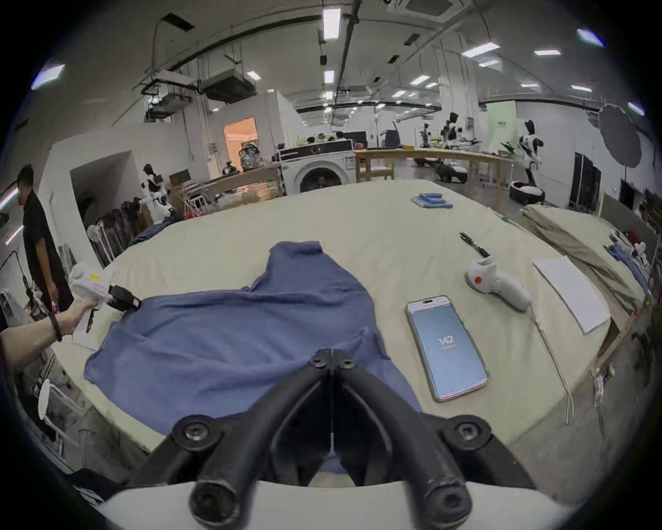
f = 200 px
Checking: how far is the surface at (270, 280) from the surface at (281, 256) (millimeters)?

Around 74 millimeters

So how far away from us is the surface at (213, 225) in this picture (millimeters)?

Around 824 millimeters

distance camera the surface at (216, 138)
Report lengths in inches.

Around 191.5 inches

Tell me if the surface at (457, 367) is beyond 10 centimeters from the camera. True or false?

True

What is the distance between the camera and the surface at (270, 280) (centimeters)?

Around 37.9 centimeters

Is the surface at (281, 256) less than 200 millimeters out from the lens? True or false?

False

